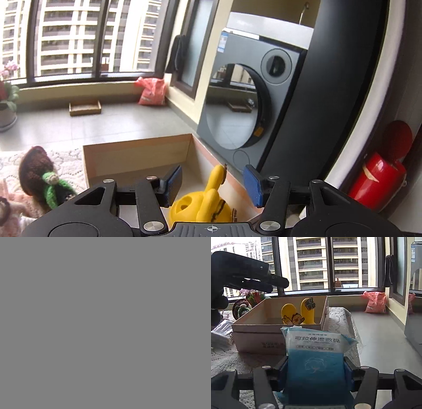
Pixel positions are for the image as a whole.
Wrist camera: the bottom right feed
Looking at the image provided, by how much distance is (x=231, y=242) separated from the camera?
74.22 inches

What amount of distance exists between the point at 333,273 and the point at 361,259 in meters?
0.417

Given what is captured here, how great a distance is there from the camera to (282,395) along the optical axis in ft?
0.334

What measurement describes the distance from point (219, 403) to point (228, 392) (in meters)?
0.010

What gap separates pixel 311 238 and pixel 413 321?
1.511 meters

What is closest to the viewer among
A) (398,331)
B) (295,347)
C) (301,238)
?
(295,347)

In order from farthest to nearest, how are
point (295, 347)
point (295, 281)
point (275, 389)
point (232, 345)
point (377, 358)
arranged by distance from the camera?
point (295, 281), point (377, 358), point (232, 345), point (295, 347), point (275, 389)

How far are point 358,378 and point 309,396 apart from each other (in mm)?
35

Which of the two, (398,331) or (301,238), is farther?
(301,238)

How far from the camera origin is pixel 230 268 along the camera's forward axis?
0.184m

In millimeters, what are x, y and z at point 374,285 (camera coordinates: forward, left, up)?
(2038, -772, 492)

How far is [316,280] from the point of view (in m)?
2.063

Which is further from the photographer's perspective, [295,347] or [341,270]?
[341,270]

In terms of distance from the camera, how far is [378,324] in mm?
1622

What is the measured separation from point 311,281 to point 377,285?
879 millimetres

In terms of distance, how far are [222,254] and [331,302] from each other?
6.225 feet

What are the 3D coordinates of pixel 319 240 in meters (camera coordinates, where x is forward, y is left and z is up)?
(1.831, -0.041, 1.012)

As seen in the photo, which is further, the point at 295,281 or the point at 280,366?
the point at 295,281

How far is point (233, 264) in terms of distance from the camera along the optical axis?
18.5 cm

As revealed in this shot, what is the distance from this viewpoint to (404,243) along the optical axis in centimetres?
121.4

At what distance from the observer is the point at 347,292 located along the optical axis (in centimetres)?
201.7

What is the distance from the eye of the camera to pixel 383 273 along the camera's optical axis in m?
1.875

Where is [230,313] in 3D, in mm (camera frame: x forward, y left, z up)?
(590, 348, 37)
